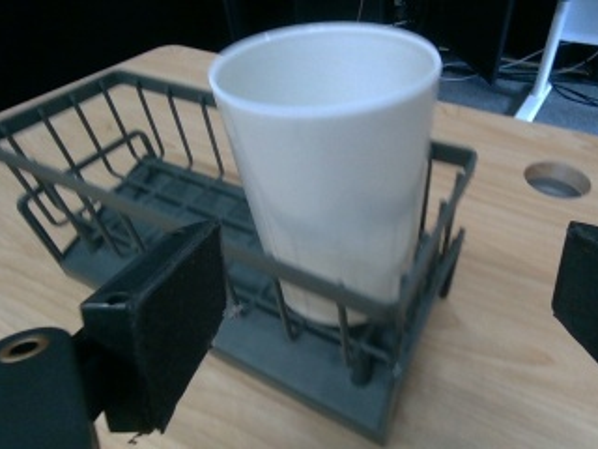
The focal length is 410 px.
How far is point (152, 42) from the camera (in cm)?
124.0
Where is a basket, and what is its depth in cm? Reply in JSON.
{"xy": [146, 173], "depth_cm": 27.6}
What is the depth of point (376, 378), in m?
0.186
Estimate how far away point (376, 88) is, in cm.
16.6
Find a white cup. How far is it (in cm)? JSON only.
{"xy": [326, 86], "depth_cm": 16.9}
